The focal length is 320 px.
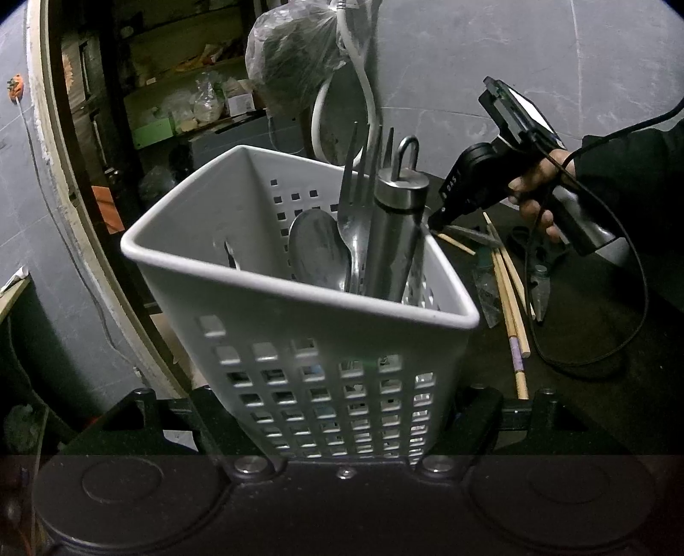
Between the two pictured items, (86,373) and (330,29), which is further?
(86,373)

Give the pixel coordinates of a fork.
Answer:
(357, 188)

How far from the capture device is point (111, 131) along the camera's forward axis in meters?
1.070

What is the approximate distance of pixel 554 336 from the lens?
0.248 metres

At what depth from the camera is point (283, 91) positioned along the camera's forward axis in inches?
23.90

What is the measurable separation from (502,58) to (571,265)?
13.24 inches

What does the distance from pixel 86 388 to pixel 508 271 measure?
1280 millimetres

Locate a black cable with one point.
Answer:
(598,359)

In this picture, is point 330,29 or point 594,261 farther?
point 330,29

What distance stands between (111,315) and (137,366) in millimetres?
214

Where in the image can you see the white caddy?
[299,307]

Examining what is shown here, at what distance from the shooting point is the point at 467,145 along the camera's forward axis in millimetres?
524

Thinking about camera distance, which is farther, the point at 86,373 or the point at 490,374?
the point at 86,373

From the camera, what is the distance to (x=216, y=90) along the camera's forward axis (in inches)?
61.64

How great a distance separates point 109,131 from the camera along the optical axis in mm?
1065

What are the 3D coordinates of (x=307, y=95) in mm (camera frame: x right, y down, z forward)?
(-94, -465, 630)

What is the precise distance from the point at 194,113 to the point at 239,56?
18.16 inches

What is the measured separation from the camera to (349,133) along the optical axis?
0.817 meters

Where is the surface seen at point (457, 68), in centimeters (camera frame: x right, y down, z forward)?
(19.8, -41.5, 44.7)

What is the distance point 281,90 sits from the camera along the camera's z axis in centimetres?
60.2
